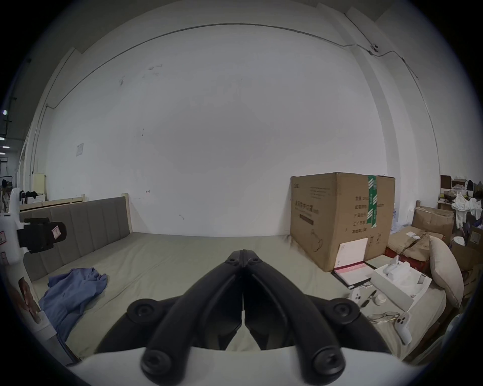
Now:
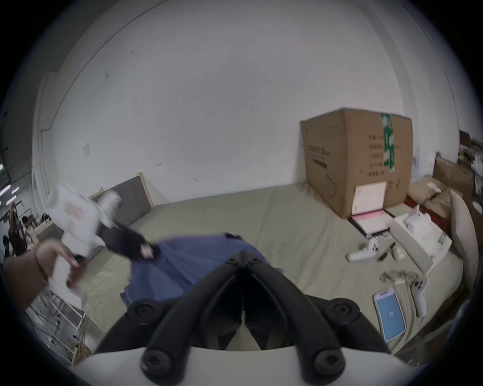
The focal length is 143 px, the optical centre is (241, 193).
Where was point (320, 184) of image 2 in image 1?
[304, 239]
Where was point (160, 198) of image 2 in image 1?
[141, 225]
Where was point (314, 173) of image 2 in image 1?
[299, 228]
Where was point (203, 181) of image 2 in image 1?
[188, 219]
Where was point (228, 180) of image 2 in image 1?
[214, 224]
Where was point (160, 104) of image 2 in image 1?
[164, 132]
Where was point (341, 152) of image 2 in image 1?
[330, 211]
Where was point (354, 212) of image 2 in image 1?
[336, 266]
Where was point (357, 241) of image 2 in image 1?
[340, 292]
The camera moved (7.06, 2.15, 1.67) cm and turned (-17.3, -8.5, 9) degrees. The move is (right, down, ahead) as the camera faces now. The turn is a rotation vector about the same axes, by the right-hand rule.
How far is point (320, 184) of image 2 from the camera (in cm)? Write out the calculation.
Same point in image 1: (304, 239)
Lens distortion: too large to triangulate
Estimated depth ≈ 80.7 cm
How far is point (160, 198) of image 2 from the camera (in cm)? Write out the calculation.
Same point in image 1: (141, 225)
Lens distortion: too large to triangulate
Estimated depth ≈ 130.1 cm
